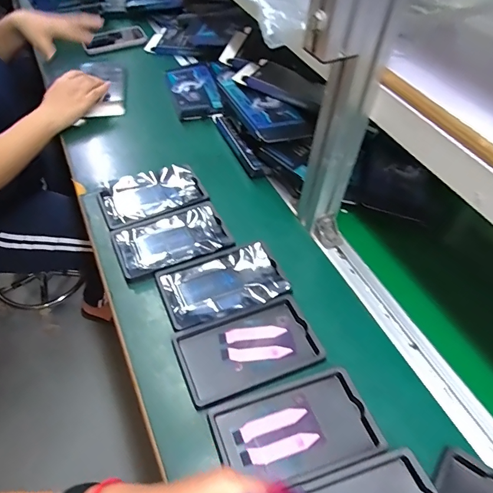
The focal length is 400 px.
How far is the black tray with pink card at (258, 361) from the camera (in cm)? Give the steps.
Opposite edges: (182, 375), (310, 330)
Actual size ≈ 16.0 cm
Apparent size = √((310 - 182)² + (375 - 330)²) = 136 px
Distance from the camera = focal length × actual size / apparent size = 400 × 16.0 / 136 = 47.1 cm
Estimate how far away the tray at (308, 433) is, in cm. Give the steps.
Opposite edges: (220, 458), (366, 407)
Actual size ≈ 16.0 cm
Apparent size = √((366 - 220)² + (458 - 407)²) = 155 px
Distance from the camera = focal length × actual size / apparent size = 400 × 16.0 / 155 = 41.3 cm
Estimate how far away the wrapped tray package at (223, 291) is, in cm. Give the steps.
Opposite edges: (165, 307), (278, 268)
Actual size ≈ 15.6 cm
Apparent size = √((278 - 165)² + (307 - 268)²) = 120 px
Distance from the camera = focal length × actual size / apparent size = 400 × 15.6 / 120 = 52.0 cm
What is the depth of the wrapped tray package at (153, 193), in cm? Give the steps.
Opposite edges: (101, 208), (198, 179)
Actual size ≈ 15.8 cm
Apparent size = √((198 - 101)² + (208 - 179)²) = 101 px
Distance from the camera = focal length × actual size / apparent size = 400 × 15.8 / 101 = 62.6 cm
